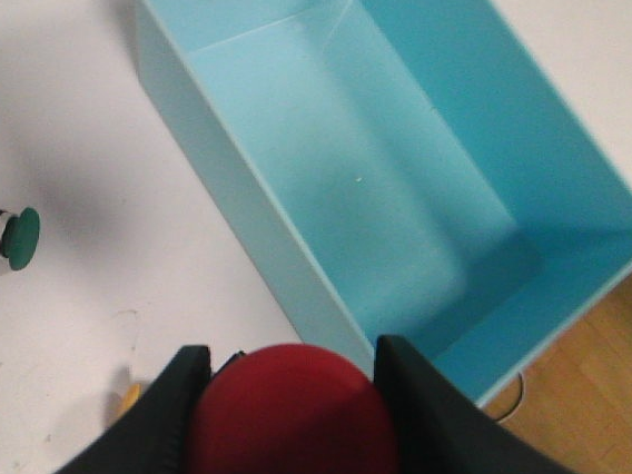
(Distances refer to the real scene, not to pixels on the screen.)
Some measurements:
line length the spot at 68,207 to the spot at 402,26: 30.7 centimetres.
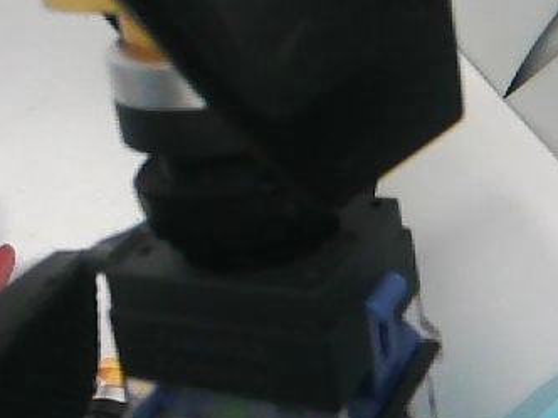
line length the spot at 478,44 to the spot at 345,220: 48.8 centimetres.
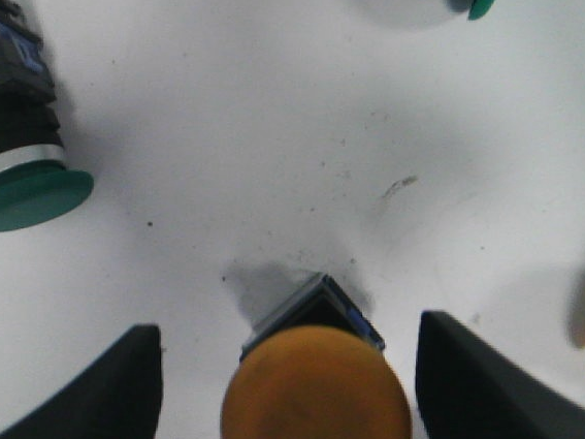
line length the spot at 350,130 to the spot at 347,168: 1.4 centimetres.
